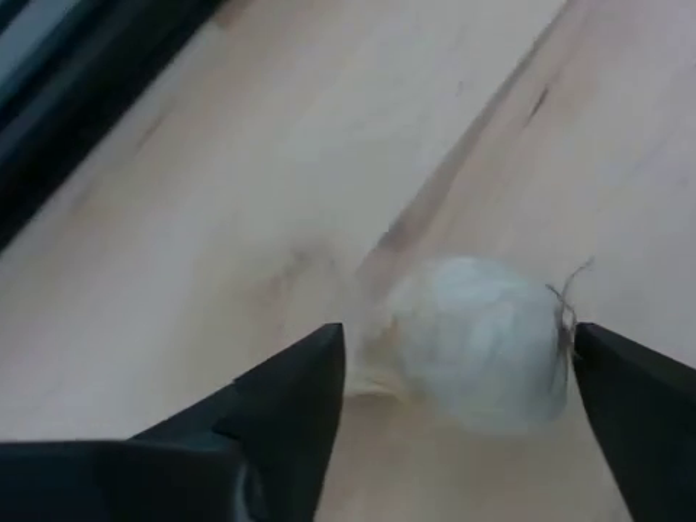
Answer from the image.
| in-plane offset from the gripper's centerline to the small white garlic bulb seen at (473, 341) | right 2 mm, then up 7 mm |
